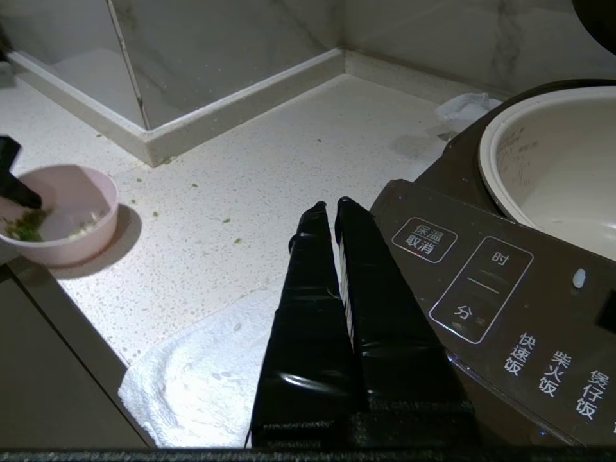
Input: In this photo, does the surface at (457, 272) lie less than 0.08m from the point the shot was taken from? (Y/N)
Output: N
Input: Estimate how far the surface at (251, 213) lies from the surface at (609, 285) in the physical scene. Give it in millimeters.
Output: 394mm
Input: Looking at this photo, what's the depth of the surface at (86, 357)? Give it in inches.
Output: 26.5in
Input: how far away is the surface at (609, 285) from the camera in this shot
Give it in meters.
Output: 0.146m
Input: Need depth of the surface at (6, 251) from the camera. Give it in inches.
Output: 19.3in
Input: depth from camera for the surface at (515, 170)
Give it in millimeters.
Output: 334mm
